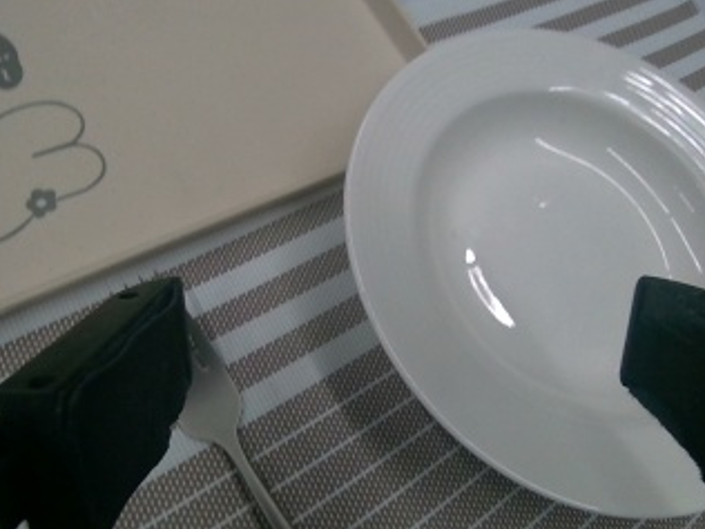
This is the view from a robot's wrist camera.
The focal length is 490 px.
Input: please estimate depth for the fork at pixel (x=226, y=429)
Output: approximately 0.173 meters
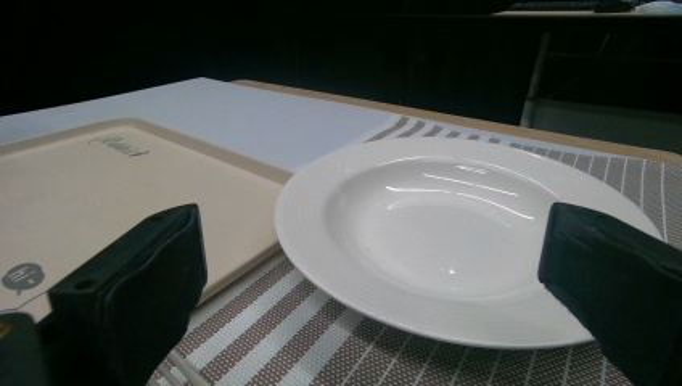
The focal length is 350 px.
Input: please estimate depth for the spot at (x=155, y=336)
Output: approximately 0.068 meters
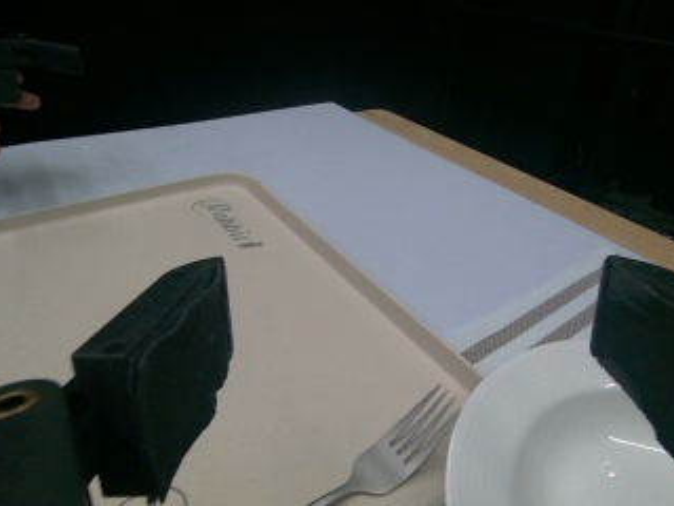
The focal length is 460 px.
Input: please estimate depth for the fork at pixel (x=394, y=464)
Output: approximately 0.224 meters
